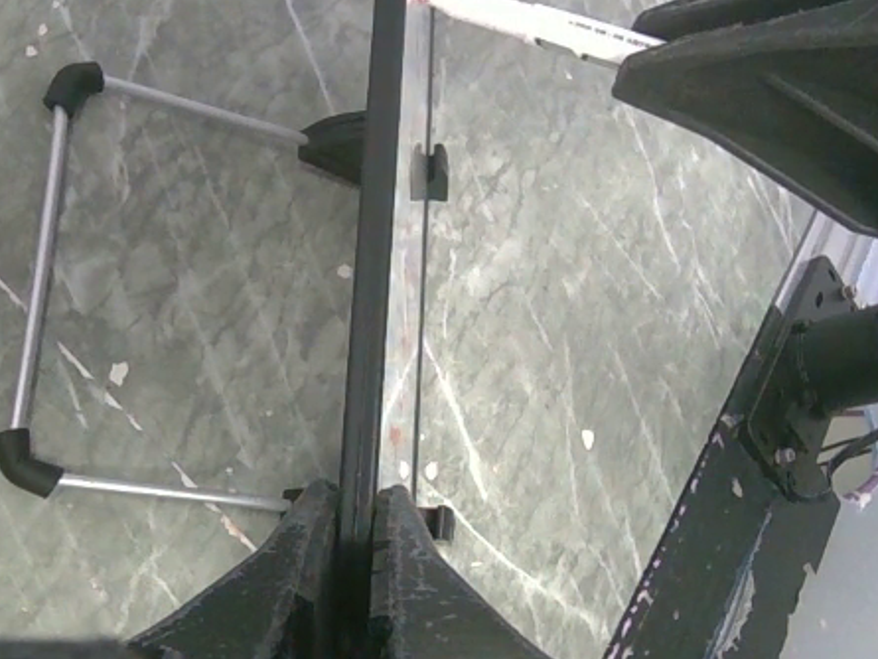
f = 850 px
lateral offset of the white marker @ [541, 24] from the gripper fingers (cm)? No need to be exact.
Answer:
Right: 4cm.
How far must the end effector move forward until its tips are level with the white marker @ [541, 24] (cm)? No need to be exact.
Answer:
13cm.
